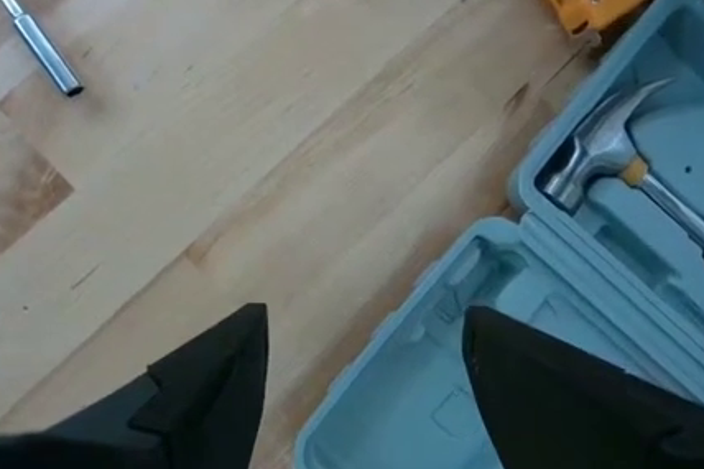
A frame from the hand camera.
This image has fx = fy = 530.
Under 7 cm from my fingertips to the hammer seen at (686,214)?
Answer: No.
